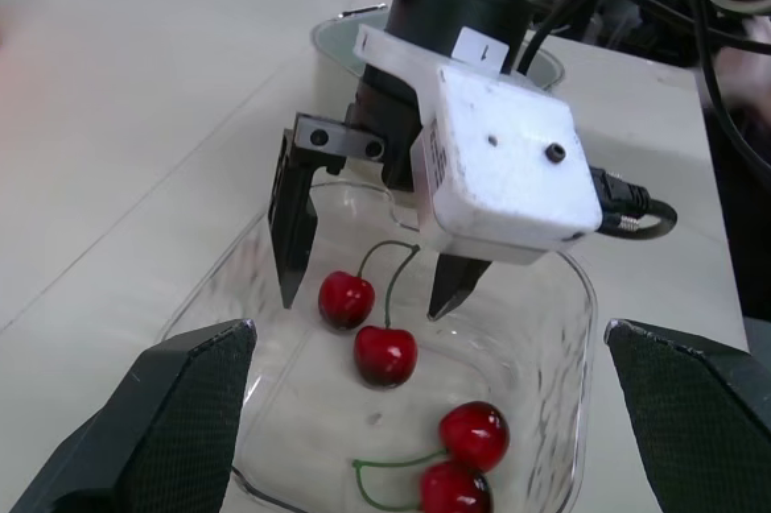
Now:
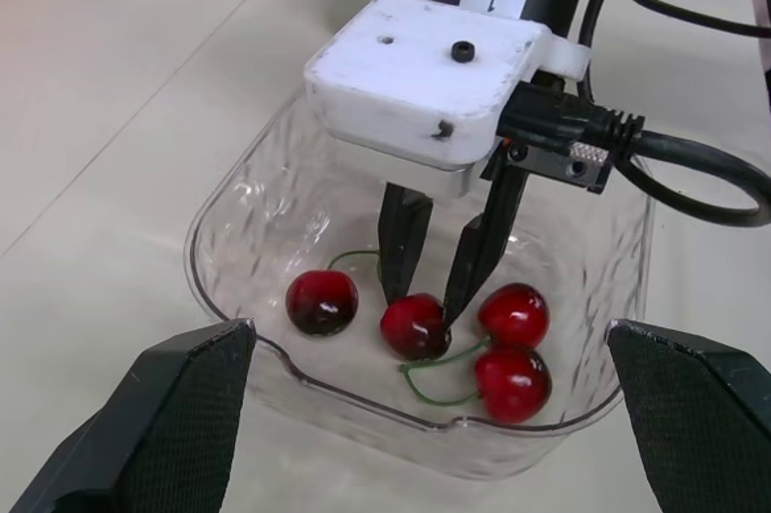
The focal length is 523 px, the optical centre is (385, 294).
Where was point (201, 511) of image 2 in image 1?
on the gripper
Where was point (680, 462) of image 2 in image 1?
on the gripper
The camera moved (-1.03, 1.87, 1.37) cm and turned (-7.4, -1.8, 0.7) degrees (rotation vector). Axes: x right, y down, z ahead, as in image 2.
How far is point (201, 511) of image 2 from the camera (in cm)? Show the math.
Same point in image 1: it moves with the camera, so can't triangulate
Depth by eye ≈ 7.4 cm
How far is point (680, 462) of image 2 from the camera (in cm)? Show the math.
Same point in image 1: it moves with the camera, so can't triangulate
Depth by eye ≈ 7.8 cm
